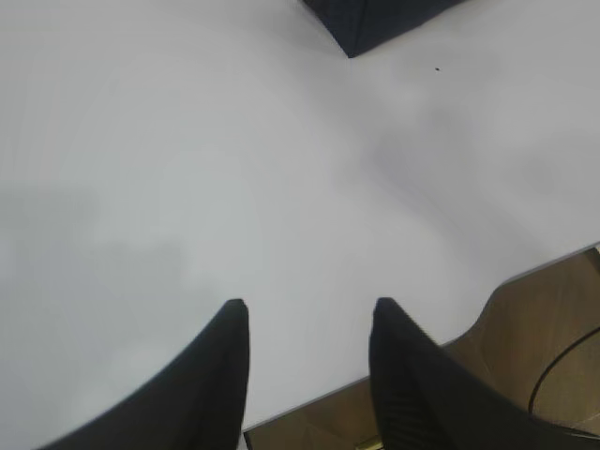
- Would the lunch bag at pixel <361, 23> be more than 0.2 metres from the camera in this shot? Write 1 for yes and 0 for no.
- 1
- Would pixel <491, 292> be more than 0.7 metres from the camera in this shot? Write 1 for yes and 0 for no.
- 0
- Would pixel <363, 111> be more than 0.9 metres from the camera in this shot? Write 1 for yes and 0 for no.
- 0
- Would pixel <62, 168> be more than 0.2 metres from the camera in this shot? Write 1 for yes and 0 for no.
- 1
- Would pixel <228, 158> be more than 0.2 metres from the camera in this shot? Write 1 for yes and 0 for no.
- 1
- Would pixel <142, 291> be more than 0.1 metres from the camera in this shot? Write 1 for yes and 0 for no.
- 1
- Depth of pixel <106, 122> from the viewer (meters)?
- around 0.460 metres
